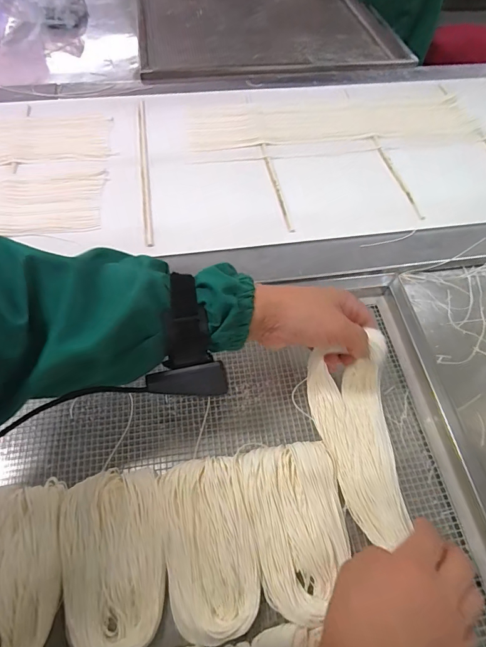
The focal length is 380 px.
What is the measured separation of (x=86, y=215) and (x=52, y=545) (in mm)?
410

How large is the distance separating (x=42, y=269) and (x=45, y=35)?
0.95 metres

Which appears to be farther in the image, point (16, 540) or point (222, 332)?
point (16, 540)

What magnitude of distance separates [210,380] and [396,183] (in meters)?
0.46

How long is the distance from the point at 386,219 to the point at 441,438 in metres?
0.31

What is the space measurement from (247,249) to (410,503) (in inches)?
13.88

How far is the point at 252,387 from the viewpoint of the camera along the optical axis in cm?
45.2

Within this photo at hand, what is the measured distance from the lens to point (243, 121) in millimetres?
670

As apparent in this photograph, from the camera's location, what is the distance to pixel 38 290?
27.7cm

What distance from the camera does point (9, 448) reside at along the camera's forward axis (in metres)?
0.41

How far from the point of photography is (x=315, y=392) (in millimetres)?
431

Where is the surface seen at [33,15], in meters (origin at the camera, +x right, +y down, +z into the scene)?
(-0.510, -0.749, 0.865)

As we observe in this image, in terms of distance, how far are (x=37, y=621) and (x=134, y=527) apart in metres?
0.10

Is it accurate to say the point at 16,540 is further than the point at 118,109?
No

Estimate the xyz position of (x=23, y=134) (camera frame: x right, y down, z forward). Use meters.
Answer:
(-0.379, -0.327, 0.627)

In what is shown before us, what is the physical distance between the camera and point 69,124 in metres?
0.65

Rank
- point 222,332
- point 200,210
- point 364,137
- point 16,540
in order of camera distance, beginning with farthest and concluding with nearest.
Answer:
1. point 364,137
2. point 200,210
3. point 16,540
4. point 222,332

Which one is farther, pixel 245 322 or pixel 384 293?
pixel 384 293

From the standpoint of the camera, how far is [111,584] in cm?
34.4

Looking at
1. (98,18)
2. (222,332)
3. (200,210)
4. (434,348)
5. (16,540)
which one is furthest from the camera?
(98,18)

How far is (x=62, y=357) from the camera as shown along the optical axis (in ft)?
0.91

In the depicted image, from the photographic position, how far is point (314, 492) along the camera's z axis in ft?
1.25

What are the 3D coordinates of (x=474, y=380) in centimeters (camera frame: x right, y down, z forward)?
(27.7, 6.7, 46.5)
